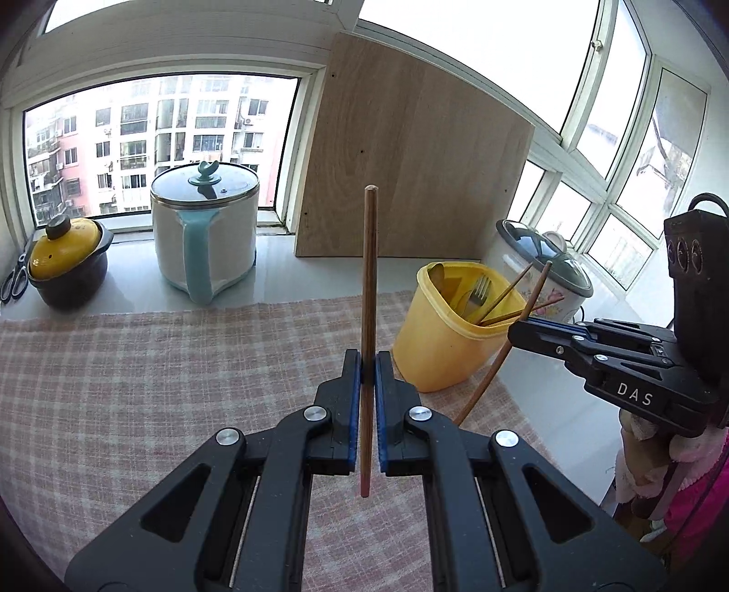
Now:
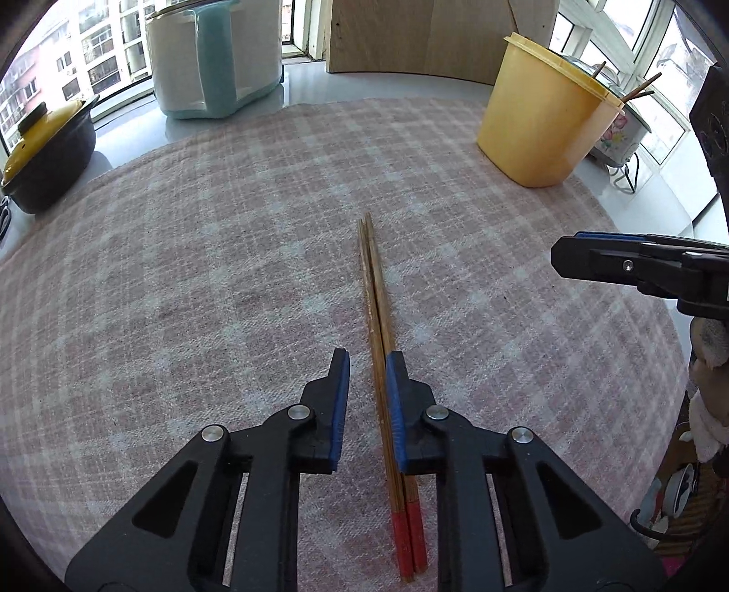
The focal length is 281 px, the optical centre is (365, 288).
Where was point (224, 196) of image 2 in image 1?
[197, 385]
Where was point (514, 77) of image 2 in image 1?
[417, 311]
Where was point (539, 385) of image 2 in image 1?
[377, 539]
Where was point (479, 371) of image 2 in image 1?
[331, 525]
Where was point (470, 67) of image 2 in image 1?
[425, 245]
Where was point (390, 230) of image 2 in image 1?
hidden
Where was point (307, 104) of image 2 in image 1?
[265, 303]
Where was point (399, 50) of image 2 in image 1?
[357, 237]
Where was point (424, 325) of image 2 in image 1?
hidden
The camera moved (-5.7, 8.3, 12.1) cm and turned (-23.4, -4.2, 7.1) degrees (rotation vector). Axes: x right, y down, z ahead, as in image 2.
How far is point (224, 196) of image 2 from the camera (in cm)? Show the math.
Match in image 1: (197, 385)
Lens distortion: too large to triangulate
Estimated depth ≈ 18.1 cm
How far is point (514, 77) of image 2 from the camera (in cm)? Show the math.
Match in image 1: (417, 311)
Lens distortion: too large to triangulate
Estimated depth ≈ 17.4 cm
